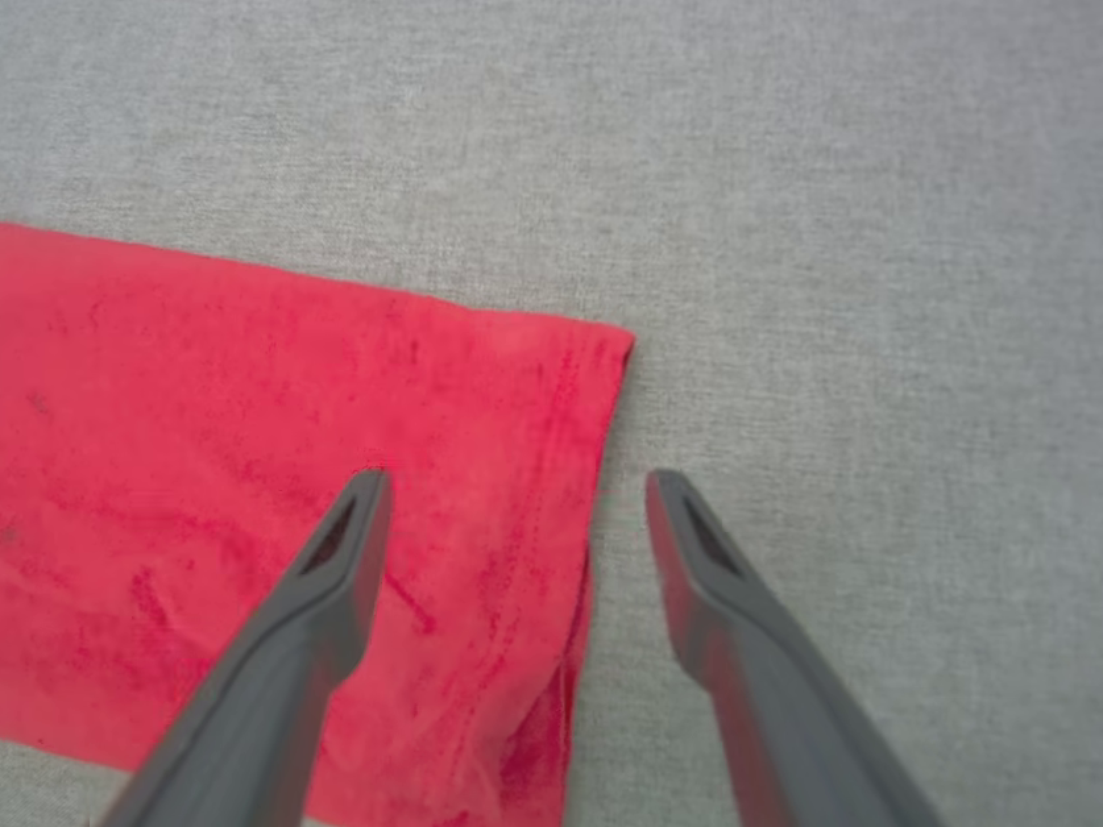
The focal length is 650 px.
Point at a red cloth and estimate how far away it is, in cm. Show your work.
Pixel: (86, 414)
Edge pixels: (71, 756), (159, 250)
Size in the image = √((159 − 71)² + (756 − 250)²) = 514 px
Physical size ≈ 14.9 cm
Distance = focal length × physical size / size in the image = 650 × 14.9 / 514 = 18.8 cm
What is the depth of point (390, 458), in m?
0.175
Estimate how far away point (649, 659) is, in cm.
16.3
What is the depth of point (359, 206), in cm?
20.0
